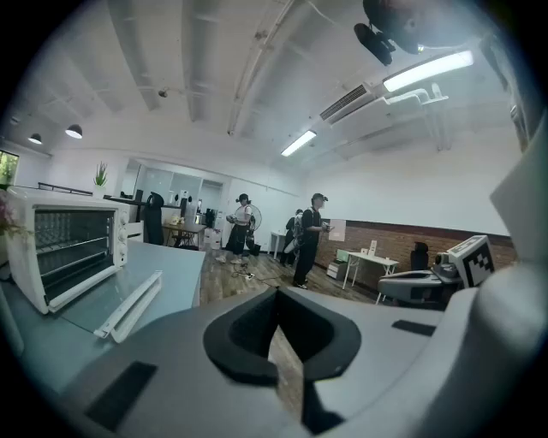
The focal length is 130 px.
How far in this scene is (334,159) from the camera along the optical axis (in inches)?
133.68

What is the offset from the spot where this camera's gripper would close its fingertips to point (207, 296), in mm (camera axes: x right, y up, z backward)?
(-848, -861, -1270)

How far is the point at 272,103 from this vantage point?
2.096 meters

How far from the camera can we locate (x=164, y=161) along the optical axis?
2711 mm

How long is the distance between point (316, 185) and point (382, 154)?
2.057m

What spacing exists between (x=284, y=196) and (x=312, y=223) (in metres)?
2.333

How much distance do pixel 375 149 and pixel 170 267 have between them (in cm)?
388.3

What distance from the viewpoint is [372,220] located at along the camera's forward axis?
7.740 feet

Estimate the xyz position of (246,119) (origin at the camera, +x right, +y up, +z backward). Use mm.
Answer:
(-723, 2581, -2676)

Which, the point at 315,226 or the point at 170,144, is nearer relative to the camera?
the point at 315,226

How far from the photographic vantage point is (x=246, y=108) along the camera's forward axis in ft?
7.557

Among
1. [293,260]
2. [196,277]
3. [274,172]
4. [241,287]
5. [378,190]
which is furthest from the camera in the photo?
[274,172]

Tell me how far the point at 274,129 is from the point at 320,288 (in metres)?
3.791

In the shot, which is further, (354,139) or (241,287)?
(354,139)

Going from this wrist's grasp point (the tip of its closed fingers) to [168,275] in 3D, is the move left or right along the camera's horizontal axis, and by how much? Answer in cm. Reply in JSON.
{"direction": "left", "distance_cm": 47.4}

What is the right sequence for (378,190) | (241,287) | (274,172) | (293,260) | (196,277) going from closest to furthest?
(196,277) < (241,287) < (378,190) < (293,260) < (274,172)

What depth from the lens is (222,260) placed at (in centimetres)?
259.6

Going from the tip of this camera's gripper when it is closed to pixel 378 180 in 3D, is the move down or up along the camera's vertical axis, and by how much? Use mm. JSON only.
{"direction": "up", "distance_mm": 959}

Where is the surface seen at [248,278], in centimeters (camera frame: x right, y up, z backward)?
(-46.1, -96.6, -212.9)

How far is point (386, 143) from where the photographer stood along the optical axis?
1.997m

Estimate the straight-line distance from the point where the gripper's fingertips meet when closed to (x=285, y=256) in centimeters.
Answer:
323.3

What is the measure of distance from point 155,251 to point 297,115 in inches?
127.71

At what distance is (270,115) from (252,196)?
221.3 cm

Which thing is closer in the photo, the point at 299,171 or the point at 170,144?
the point at 170,144

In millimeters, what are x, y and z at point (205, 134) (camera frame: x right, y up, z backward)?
(-2023, 2553, -3047)

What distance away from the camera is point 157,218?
1.179m

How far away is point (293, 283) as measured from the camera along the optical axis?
2149 mm
